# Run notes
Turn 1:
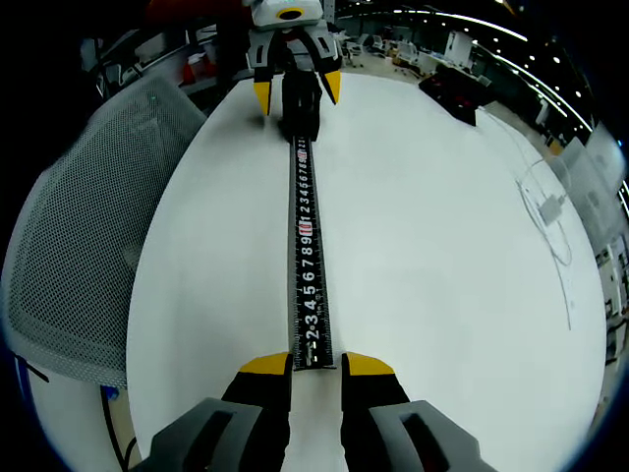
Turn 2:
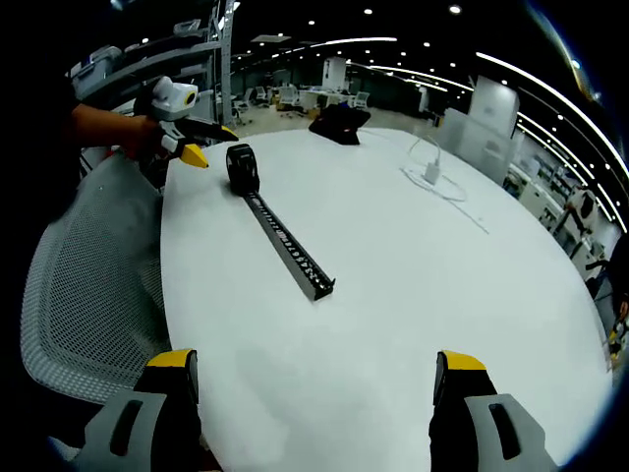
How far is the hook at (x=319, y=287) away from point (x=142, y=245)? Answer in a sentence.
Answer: It comes to 11.8 inches.
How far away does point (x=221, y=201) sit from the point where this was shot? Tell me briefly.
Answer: Somewhere near 13.2 inches.
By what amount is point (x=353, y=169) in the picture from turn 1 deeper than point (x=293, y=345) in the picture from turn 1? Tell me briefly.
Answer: Estimated 3.6 inches.
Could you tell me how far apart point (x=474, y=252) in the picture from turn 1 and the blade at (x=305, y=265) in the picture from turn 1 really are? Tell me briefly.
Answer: 6.6 inches or so.
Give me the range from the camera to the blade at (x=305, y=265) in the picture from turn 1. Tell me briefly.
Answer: 6.0 inches or so.
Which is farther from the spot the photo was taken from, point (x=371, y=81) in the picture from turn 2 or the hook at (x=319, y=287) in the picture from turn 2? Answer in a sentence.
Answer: Point (x=371, y=81) in the picture from turn 2 is farther.
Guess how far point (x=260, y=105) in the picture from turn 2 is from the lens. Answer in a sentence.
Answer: I'd estimate 154.7 inches.
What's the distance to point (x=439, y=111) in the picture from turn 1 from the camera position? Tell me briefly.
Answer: About 12.3 inches.
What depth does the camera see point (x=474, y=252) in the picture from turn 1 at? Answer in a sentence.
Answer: That's 6.6 inches.
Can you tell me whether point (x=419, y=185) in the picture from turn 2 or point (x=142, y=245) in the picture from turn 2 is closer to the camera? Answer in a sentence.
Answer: Point (x=142, y=245) in the picture from turn 2 is closer to the camera.
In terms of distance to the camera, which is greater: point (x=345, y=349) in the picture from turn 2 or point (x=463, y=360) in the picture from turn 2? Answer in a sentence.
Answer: My answer is point (x=345, y=349) in the picture from turn 2.
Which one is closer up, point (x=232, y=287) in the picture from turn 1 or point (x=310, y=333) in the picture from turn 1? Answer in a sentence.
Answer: It's point (x=310, y=333) in the picture from turn 1.
